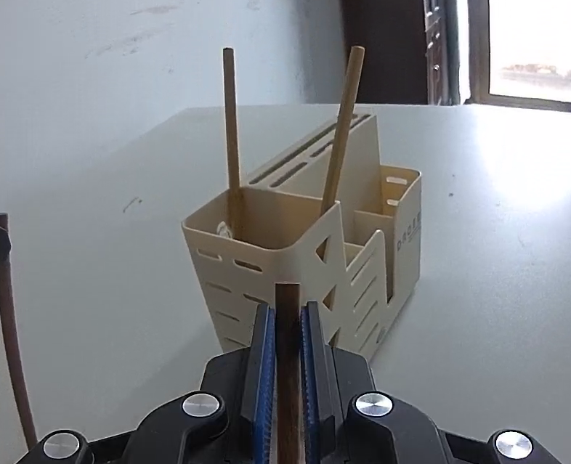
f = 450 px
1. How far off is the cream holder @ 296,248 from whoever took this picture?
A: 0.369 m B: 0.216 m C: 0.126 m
B: 0.216 m
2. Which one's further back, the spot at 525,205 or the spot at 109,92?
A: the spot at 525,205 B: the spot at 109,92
B: the spot at 109,92
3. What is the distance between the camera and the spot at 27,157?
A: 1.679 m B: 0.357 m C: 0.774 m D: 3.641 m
C: 0.774 m
